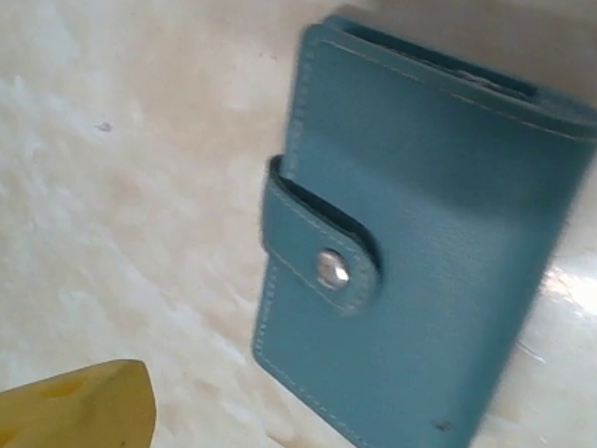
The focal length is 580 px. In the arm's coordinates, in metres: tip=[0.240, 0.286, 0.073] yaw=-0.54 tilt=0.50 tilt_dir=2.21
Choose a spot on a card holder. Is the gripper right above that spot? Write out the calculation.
Card holder: pixel (424, 179)
Going straight down, the gripper lands at: (468, 288)
Offset right in the image ≈ -0.011 m
Offset up in the image ≈ 0.022 m
Image right, in the arm's axes = (cos(yaw), sin(yaw)) = (cos(-0.54), sin(-0.54)) = (0.858, -0.514)
Image up, in the arm's axes = (-sin(yaw), cos(yaw)) = (0.514, 0.858)
Move = offset right · image right + offset up · image up = -0.011 · (0.858, -0.514) + 0.022 · (0.514, 0.858) = (0.002, 0.025) m
New position = tip + move = (0.240, 0.286) + (0.002, 0.025) = (0.242, 0.311) m
Length of the move = √(0.002² + 0.025²) = 0.025 m
Lined up (within 0.02 m)? 0.025 ≥ 0.02, so no
